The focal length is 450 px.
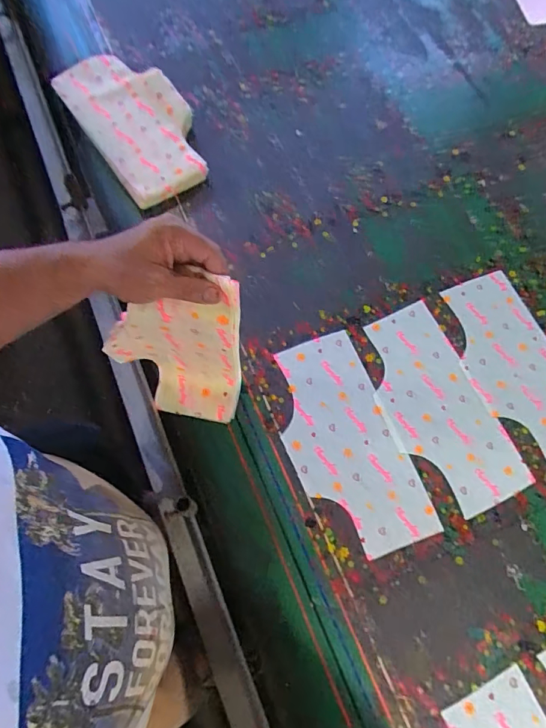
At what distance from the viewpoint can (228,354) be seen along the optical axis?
1.701 ft

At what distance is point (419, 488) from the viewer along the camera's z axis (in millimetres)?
611

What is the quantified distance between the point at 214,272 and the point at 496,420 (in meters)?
0.470

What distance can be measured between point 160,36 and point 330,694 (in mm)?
1159

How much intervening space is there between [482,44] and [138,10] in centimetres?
71.6

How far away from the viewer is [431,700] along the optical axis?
0.525 meters

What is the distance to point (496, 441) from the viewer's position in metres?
0.640

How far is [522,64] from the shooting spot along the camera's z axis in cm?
90.8

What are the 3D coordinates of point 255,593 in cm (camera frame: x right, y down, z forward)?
(-2.2, 29.4, 57.3)

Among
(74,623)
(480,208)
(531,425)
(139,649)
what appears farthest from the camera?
(480,208)

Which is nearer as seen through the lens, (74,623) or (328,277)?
(74,623)

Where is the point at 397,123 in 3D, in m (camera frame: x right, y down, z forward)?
(0.228, -0.442, 0.821)

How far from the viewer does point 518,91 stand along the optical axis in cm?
83.5

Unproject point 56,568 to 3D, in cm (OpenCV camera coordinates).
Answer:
(-15.6, 14.8, 32.3)

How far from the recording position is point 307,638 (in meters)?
0.553

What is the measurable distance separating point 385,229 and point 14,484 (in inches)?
25.68

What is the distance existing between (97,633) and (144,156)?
706mm

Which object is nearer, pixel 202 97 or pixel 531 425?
pixel 531 425

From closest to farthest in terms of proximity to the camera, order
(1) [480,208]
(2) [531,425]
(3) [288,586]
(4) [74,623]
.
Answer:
(4) [74,623], (3) [288,586], (2) [531,425], (1) [480,208]

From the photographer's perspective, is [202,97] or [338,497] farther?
[202,97]

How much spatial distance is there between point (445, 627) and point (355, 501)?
182 mm

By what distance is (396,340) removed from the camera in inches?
26.90

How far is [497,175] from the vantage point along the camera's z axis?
79.6cm
